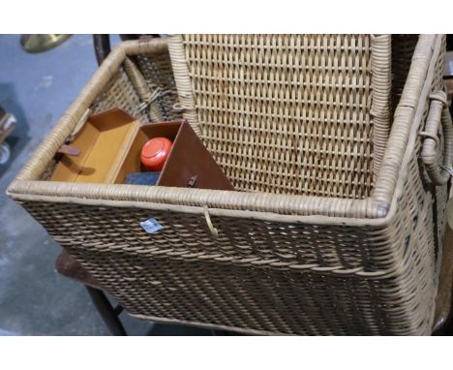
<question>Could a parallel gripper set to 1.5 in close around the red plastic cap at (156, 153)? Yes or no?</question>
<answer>no</answer>
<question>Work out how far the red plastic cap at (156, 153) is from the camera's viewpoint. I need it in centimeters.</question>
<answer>about 129 cm</answer>
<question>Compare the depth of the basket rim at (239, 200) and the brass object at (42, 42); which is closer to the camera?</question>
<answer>the basket rim</answer>
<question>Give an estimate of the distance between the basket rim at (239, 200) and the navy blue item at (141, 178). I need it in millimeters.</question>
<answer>about 280 mm</answer>
